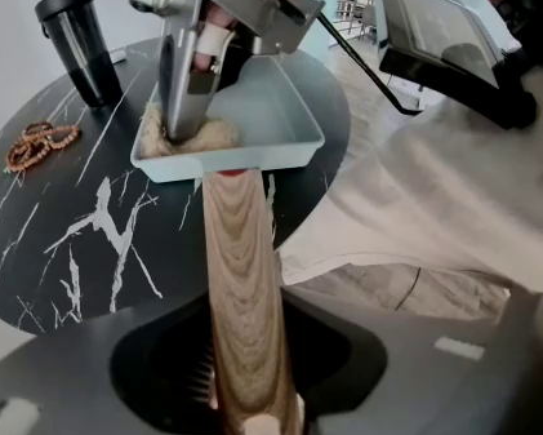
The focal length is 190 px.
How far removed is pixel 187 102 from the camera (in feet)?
0.403

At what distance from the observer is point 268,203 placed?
16.2 centimetres

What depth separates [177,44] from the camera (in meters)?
0.092

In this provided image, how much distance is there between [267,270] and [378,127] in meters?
1.656

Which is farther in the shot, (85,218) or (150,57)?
(150,57)

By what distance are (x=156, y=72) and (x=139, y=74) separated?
4.2 centimetres

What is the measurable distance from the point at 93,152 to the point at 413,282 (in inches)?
47.98

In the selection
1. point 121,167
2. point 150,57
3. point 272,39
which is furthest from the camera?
point 150,57

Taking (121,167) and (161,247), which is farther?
(121,167)

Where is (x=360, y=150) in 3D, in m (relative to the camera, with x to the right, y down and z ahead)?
(0.587, -0.420, 1.181)

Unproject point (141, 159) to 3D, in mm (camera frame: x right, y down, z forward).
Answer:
(-105, -45, 132)

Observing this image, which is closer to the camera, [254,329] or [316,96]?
[254,329]

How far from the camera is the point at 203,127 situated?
0.536 feet

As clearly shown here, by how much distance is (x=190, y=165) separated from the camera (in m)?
0.144

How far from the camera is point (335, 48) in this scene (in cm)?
218.1

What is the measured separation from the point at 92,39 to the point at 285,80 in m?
0.290

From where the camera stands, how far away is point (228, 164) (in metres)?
0.152

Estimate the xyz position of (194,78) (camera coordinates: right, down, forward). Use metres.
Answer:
(-0.052, -0.097, 0.107)

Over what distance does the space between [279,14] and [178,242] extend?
0.191 meters

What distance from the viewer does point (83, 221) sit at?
0.429 ft

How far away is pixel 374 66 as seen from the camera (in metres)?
1.953

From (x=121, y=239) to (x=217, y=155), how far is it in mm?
105

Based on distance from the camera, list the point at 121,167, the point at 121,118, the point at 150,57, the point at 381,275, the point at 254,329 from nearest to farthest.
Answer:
the point at 254,329 < the point at 121,167 < the point at 121,118 < the point at 150,57 < the point at 381,275
